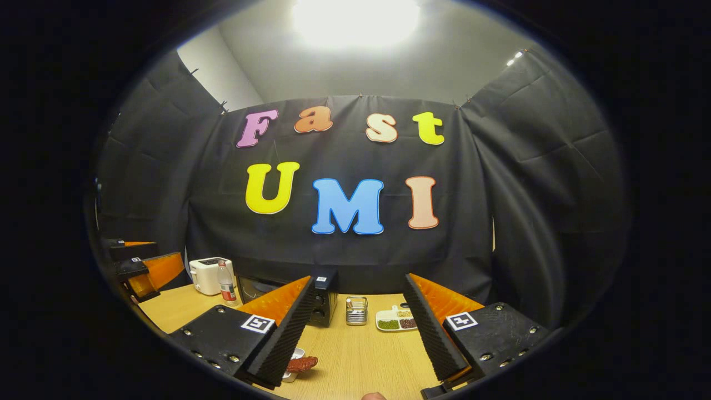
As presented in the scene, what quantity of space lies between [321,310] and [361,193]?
598 mm

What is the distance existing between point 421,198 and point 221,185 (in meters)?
1.137

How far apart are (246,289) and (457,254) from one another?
36.18 inches

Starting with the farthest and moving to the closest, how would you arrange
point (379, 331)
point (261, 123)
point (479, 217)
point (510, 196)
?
1. point (261, 123)
2. point (479, 217)
3. point (510, 196)
4. point (379, 331)

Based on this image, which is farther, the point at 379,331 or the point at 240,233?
the point at 240,233

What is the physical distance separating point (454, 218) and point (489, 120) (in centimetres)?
71.4

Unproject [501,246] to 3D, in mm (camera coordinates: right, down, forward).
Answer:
(689, 229, 630)

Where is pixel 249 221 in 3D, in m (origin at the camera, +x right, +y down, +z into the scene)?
(-0.584, 0.107, 0.826)

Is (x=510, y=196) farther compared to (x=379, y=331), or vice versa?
(x=510, y=196)

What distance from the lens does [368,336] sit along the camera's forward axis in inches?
15.49

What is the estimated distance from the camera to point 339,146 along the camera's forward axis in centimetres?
90.0

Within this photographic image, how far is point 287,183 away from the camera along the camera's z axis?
0.854 m

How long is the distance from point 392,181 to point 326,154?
0.380m

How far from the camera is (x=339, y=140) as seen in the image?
0.909 m

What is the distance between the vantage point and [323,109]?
95.7cm

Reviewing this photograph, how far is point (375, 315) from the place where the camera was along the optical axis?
513 millimetres

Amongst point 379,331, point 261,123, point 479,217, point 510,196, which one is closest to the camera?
point 379,331

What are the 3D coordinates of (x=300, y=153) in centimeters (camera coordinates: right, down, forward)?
(-31.5, -31.6, 89.4)

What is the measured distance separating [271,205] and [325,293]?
596mm

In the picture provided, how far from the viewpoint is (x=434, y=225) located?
31.59 inches

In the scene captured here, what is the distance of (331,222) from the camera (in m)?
0.824

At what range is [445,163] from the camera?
0.870m

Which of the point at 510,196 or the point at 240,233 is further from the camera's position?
the point at 240,233
